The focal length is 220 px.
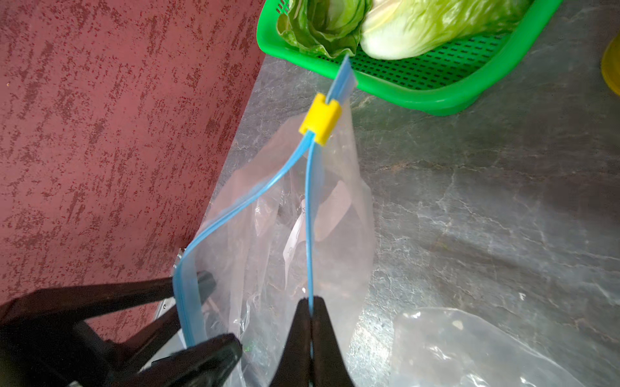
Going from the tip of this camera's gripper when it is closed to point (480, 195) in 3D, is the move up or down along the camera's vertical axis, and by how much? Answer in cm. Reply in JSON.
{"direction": "up", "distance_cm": 4.5}

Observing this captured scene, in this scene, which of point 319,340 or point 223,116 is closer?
point 319,340

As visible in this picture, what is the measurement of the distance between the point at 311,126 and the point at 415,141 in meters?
0.236

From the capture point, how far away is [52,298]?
0.339ft

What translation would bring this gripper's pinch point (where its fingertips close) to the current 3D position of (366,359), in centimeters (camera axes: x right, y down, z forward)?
(7.1, 14.0, 16.4)

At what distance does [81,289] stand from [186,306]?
51 mm

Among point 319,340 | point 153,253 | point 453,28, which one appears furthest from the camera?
point 153,253

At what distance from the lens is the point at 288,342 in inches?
2.75

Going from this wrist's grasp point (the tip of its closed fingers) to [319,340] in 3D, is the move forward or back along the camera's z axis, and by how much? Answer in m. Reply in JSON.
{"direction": "back", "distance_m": 0.025}

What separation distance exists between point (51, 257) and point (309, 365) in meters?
0.585

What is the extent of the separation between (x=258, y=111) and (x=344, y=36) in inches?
10.31

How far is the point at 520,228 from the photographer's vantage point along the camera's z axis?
0.203 m

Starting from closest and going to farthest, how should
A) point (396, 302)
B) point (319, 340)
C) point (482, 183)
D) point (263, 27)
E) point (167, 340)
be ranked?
1. point (319, 340)
2. point (167, 340)
3. point (482, 183)
4. point (396, 302)
5. point (263, 27)

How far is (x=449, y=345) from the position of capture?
21.7cm

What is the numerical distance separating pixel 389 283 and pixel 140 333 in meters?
0.240

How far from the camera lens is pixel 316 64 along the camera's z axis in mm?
264

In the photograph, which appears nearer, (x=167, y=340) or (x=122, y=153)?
(x=167, y=340)

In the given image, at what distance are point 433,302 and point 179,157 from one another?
53.9 cm

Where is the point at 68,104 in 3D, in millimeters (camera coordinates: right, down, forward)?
(-390, -131, 356)

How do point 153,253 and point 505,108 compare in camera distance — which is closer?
point 505,108

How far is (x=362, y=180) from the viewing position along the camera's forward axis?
12.13 inches

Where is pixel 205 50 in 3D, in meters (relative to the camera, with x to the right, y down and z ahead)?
(-0.217, -0.282, 0.471)

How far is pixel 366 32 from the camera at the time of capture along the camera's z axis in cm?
27.6

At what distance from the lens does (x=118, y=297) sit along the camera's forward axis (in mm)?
110

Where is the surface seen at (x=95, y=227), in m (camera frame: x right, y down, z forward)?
(-0.422, 0.072, 0.435)

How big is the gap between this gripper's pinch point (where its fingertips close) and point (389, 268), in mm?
201

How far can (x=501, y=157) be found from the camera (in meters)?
0.221
